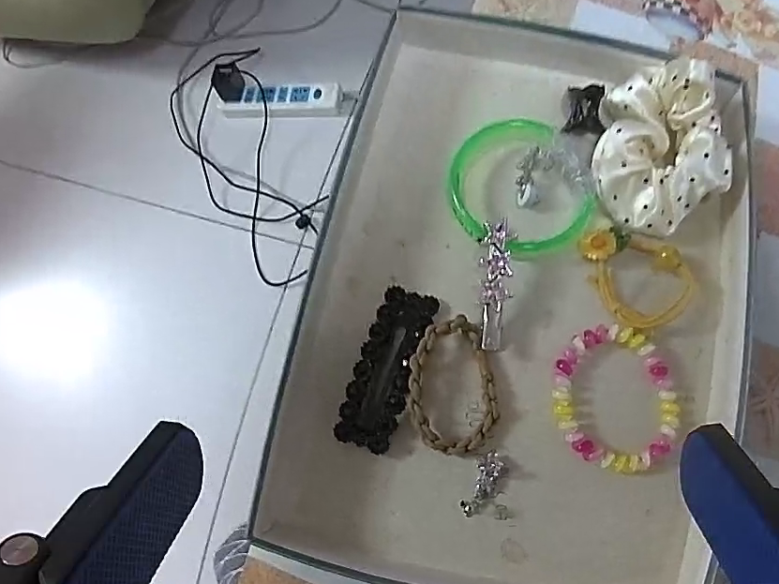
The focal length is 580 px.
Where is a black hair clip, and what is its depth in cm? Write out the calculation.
Position in the image: (374, 405)
Endpoints: (359, 444), (412, 292)
Apparent size = sqrt((412 - 359)^2 + (444 - 292)^2) = 161 px
Actual size ≈ 7.8 cm
Distance = focal length * actual size / apparent size = 580 * 7.8 / 161 = 28.1 cm
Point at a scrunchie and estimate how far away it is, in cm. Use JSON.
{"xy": [660, 156], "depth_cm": 29.5}
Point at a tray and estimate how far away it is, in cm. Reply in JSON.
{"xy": [592, 540], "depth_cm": 24.7}
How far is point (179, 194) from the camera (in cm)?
93.5
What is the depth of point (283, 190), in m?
0.929
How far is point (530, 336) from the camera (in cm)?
27.8
